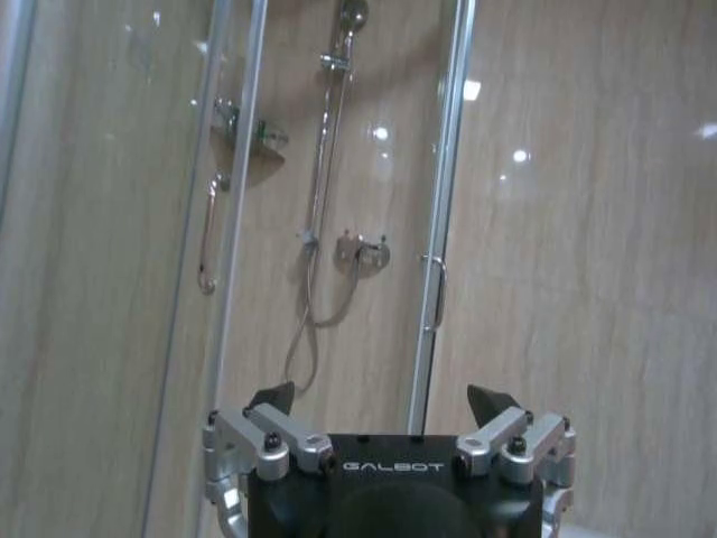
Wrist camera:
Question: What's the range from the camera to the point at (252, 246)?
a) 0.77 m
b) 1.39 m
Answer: b

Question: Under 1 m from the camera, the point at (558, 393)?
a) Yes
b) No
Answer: b

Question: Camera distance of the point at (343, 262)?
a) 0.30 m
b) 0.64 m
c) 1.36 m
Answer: c

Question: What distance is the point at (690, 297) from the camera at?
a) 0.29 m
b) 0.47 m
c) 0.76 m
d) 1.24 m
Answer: d

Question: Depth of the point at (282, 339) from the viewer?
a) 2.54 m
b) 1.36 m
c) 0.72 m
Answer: b

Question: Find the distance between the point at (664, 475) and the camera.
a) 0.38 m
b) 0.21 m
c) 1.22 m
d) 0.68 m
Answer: c

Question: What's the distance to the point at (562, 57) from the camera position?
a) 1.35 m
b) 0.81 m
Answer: a

